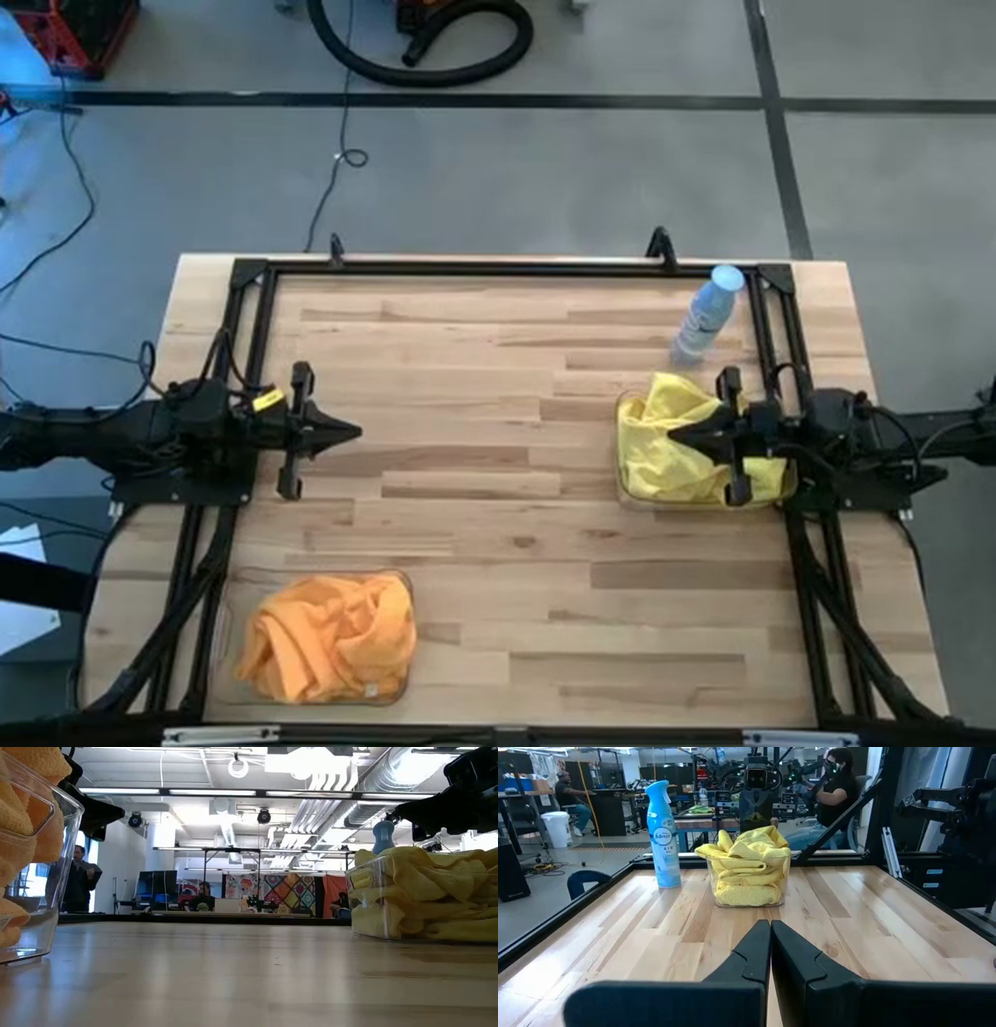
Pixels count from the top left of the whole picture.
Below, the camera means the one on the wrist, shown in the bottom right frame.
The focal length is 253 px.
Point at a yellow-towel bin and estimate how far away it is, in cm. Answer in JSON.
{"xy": [747, 886], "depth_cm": 49.5}
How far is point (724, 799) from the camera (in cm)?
55.7
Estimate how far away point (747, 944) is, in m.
0.080
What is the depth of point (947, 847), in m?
0.769
